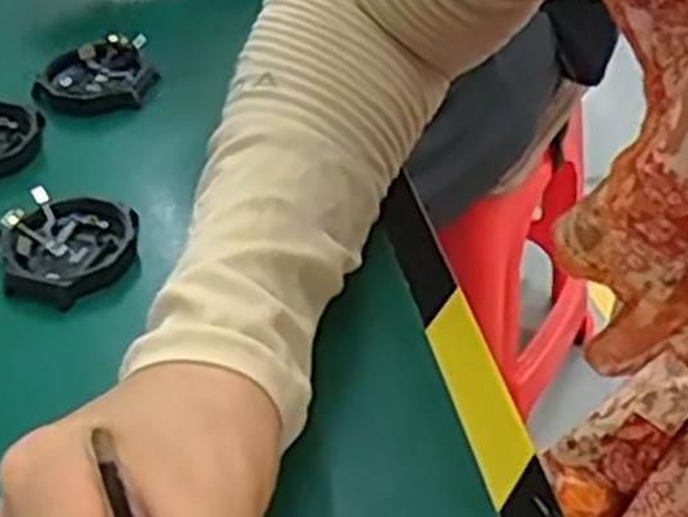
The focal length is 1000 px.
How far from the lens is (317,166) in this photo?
336 mm

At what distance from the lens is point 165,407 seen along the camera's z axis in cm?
24.5

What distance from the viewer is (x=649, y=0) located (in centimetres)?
26.7

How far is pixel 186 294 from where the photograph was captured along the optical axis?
287 millimetres

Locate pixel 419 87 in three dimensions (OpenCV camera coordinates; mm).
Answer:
(28, -65, 389)

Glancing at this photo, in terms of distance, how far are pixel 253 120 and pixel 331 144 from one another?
0.092 feet

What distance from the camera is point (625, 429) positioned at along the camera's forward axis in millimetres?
430

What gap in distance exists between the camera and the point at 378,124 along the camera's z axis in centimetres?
36.5

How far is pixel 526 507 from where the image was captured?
0.290 m

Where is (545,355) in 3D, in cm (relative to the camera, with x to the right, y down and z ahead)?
(23.5, 11.5, 119.5)

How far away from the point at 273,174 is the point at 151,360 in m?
0.084

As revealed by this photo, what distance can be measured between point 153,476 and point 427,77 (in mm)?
218

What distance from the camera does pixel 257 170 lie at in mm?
327

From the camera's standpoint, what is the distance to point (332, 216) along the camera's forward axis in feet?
1.096

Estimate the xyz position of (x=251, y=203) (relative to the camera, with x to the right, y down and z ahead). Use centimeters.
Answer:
(-3.0, -1.7, 31.7)
